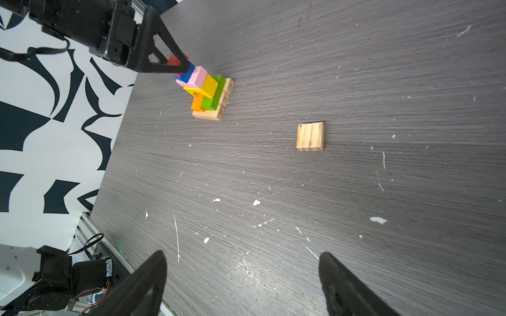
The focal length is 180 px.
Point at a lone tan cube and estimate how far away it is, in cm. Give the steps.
Pixel: (310, 136)
Opposite edges: (310, 123), (310, 151)
Span in pixels = 151 − 123 = 28 px
Real span ≈ 3.2 cm
Depth = focal length × real span ÷ span in pixels = 180 × 3.2 ÷ 28 = 20.6 cm
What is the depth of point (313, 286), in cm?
18.6
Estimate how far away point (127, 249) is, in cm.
42.2
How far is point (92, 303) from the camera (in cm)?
39.3
